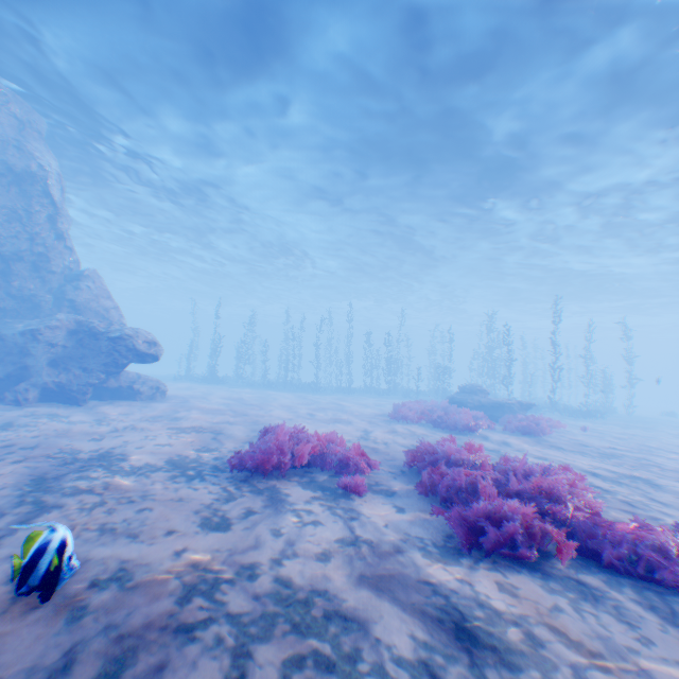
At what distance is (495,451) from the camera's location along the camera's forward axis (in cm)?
922

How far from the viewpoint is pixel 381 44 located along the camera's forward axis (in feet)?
36.9

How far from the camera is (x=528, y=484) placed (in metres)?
4.64

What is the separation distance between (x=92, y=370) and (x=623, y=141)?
23.6m

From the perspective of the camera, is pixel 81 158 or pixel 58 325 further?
pixel 81 158

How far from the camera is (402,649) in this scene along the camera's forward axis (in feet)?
7.61

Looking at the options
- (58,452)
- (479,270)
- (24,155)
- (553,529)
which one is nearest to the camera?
(553,529)

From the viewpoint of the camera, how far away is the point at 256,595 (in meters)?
2.76

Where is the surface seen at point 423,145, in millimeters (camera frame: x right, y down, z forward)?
(3987, -9152, 16047)

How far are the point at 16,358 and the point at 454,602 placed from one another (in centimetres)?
1524

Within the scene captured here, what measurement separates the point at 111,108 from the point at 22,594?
63.1 feet

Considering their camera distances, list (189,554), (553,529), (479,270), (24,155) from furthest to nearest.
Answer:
(479,270) > (24,155) > (553,529) > (189,554)

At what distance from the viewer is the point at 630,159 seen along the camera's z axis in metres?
15.9

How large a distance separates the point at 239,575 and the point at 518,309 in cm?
5417

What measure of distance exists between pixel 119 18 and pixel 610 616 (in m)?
17.9

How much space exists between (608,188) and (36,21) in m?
25.7

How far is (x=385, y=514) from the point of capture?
454 centimetres

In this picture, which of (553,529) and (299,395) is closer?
(553,529)

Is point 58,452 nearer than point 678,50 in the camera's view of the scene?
Yes

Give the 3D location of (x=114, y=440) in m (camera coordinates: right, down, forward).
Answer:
(-4.86, 2.19, 7.32)

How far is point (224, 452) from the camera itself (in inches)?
277

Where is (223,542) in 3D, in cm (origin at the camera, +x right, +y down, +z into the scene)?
(-121, 211, 353)

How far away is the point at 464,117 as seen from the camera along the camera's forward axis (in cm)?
1412
